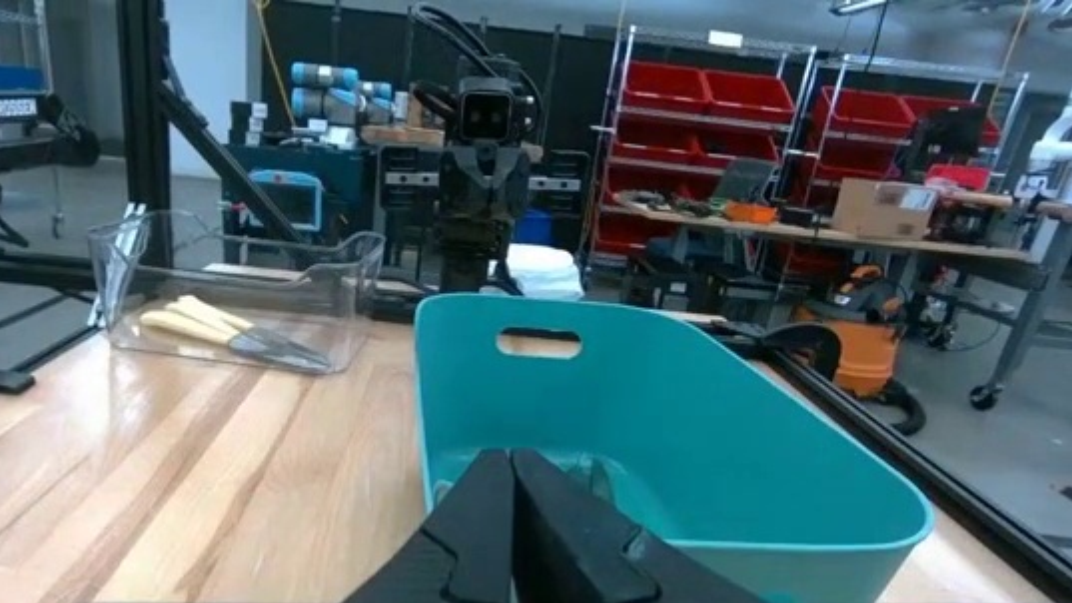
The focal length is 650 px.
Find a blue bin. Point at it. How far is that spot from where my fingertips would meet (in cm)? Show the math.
Where the fingertips would meet: at (507, 471), depth: about 10.9 cm
Blue bin: at (747, 480), depth: about 34.7 cm
Ahead = object depth - fingertip depth = 34.7 - 10.9 = 23.8 cm
Right of the fingertips: about 15.4 cm
Down from the fingertips: about 4.6 cm
Total distance = sqrt(ahead^2 + right^2 + down^2) = sqrt(23.8^2 + 15.4^2 + 4.6^2) = 28.7 cm
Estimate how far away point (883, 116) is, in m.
3.552
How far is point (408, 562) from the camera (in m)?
0.066
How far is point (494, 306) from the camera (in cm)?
43.5
